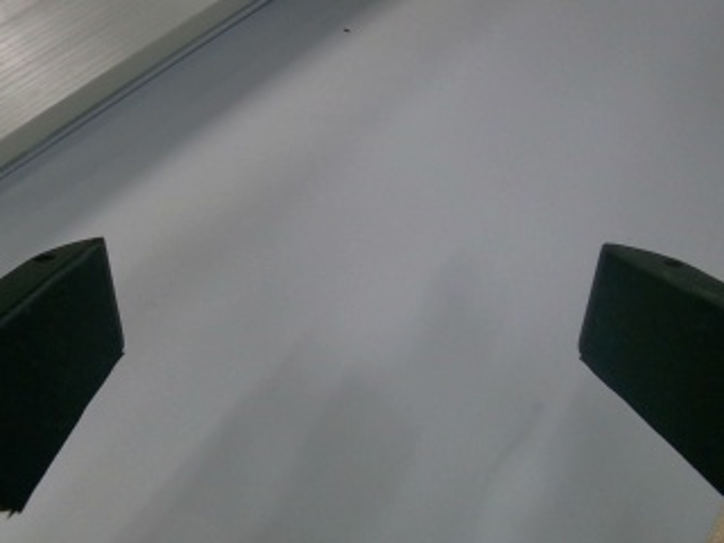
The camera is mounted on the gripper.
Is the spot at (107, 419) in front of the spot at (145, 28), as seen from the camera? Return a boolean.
True
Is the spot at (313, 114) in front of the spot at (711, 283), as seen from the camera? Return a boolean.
False
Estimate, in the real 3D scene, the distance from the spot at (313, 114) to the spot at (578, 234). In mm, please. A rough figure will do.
107 mm
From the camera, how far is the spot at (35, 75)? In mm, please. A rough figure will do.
185 mm
